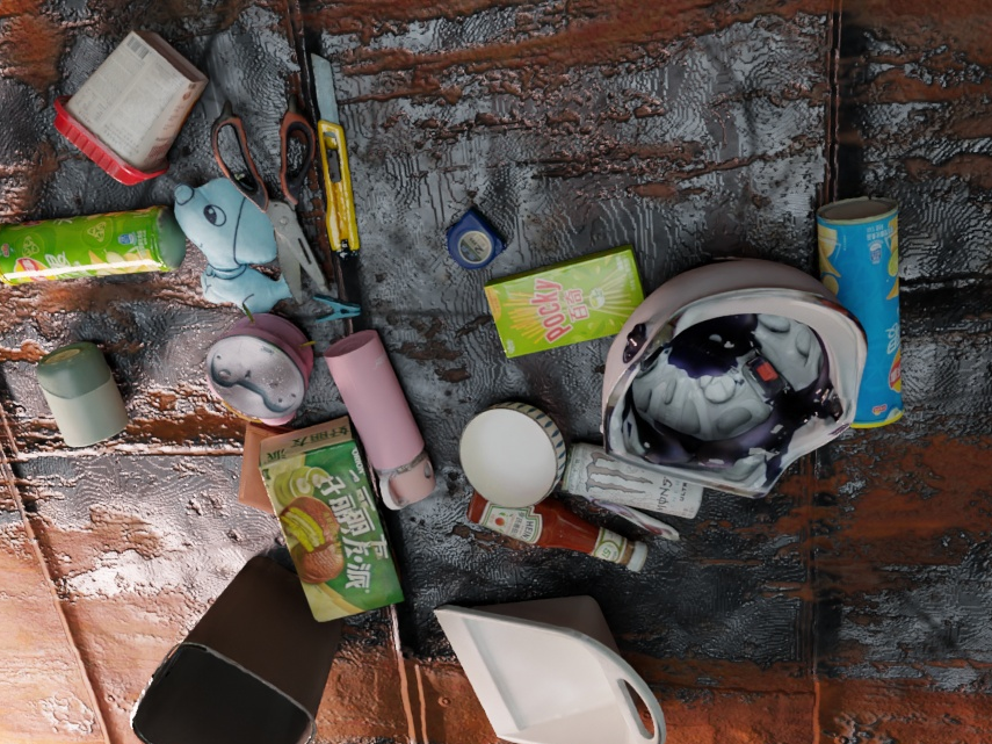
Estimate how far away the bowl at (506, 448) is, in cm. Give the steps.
Opposite edges: (459, 451), (566, 451)
True span parallel to the image plane ≈ 11.8 cm
Apparent span = 566 - 459 = 107 px
Focal length ≈ 1060 px
Depth = focal length · true span / apparent span = 1060 · 11.8 / 107 = 116.9 cm
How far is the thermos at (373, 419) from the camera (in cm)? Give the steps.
Opposite edges: (349, 335), (416, 502)
True span parallel to the image plane ≈ 20.2 cm
Apparent span = √((416 - 349)² + (502 - 335)²) = 180 px
Depth = focal length · true span / apparent span = 1060 · 20.2 / 180 = 119.0 cm
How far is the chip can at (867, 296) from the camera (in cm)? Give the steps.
Opposite edges: (857, 197), (865, 428)
True span parallel to the image plane ≈ 22.0 cm
Apparent span = √((865 - 857)² + (428 - 197)²) = 231 px
Depth = focal length · true span / apparent span = 1060 · 22.0 / 231 = 101.0 cm
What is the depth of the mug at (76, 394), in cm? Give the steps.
Opposite edges: (62, 347), (102, 441)
True span parallel to the image plane ≈ 12.4 cm
Apparent span = √((102 - 62)² + (441 - 347)²) = 102 px
Depth = focal length · true span / apparent span = 1060 · 12.4 / 102 = 128.9 cm
